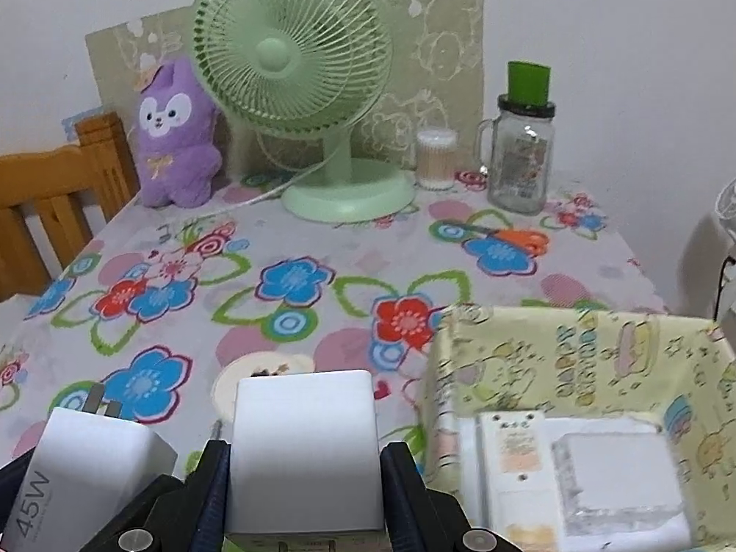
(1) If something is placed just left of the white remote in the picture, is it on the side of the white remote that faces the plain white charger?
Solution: yes
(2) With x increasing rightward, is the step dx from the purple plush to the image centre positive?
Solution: yes
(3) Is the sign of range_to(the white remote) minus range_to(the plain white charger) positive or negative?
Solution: positive
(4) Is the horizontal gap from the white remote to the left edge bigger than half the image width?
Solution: yes
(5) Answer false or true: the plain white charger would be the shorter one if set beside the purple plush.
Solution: true
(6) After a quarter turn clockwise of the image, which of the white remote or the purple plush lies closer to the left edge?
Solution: the white remote
